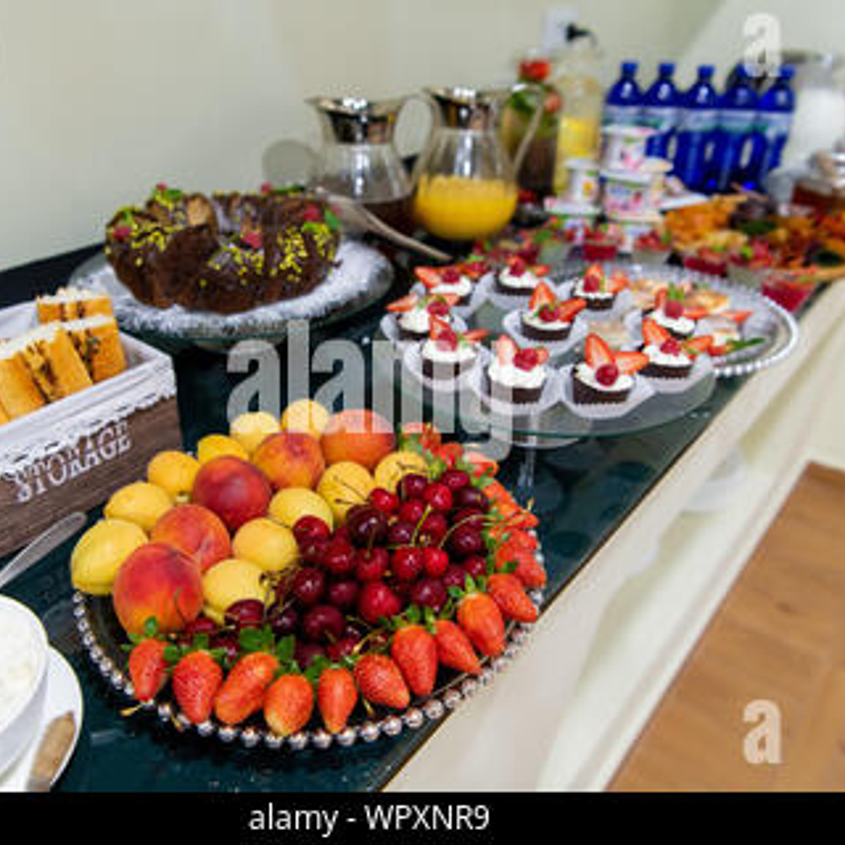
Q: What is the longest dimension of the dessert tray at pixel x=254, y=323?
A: 0.344 meters
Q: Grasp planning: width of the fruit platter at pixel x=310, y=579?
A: 0.341 meters
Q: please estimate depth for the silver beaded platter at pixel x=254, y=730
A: 0.690 meters
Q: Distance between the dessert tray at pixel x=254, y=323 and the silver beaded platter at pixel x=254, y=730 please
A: 0.482 meters
